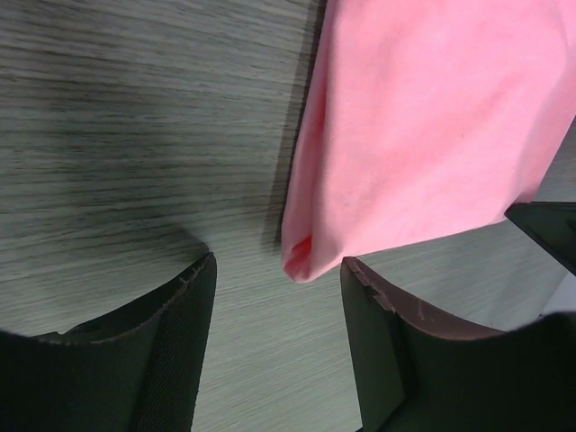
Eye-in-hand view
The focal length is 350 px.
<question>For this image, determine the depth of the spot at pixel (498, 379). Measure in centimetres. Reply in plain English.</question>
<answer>In camera coordinates, the spot at pixel (498, 379) has a depth of 4.7 centimetres.</answer>
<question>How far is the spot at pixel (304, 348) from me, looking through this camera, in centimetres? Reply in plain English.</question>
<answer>The spot at pixel (304, 348) has a depth from the camera of 23.1 centimetres.</answer>
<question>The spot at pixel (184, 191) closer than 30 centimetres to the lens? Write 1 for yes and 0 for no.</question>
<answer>1</answer>
